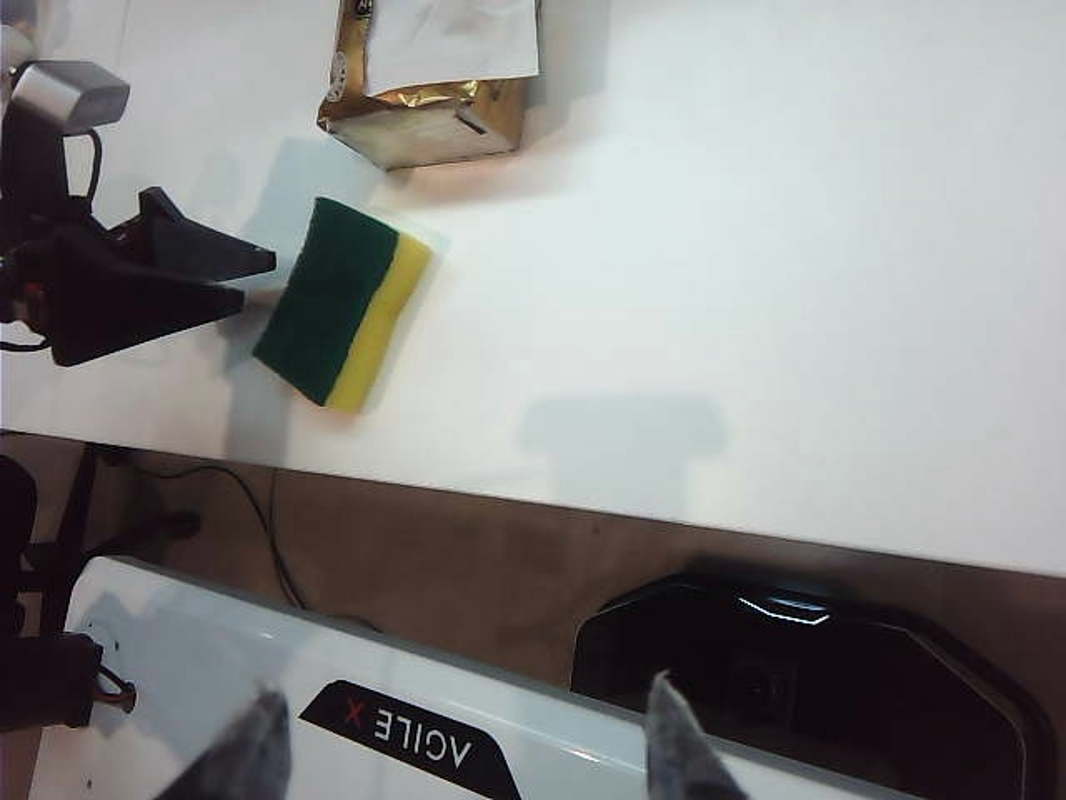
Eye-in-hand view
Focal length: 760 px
Query: If the camera's axes are x forward, y right, z down, what are the coordinates of the sponge relative to the camera, in inches?
Result: 16.0, -3.9, -2.7
